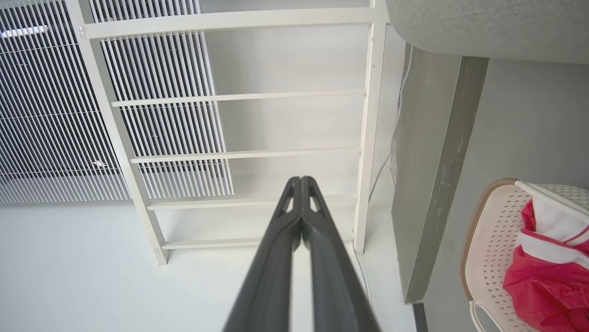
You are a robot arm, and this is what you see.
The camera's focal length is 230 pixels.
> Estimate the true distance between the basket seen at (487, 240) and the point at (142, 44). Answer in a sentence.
A straight line from the basket seen at (487, 240) to the point at (142, 44) would be 104.9 centimeters long.
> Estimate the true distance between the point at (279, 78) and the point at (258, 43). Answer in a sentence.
A straight line from the point at (279, 78) to the point at (258, 43) would be 14.9 centimeters long.
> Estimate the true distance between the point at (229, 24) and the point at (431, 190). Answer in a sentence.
A straight line from the point at (229, 24) to the point at (431, 190) would be 76.8 centimeters long.
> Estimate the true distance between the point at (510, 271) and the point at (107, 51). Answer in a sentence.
A straight line from the point at (510, 271) to the point at (107, 51) would be 118.8 centimeters long.
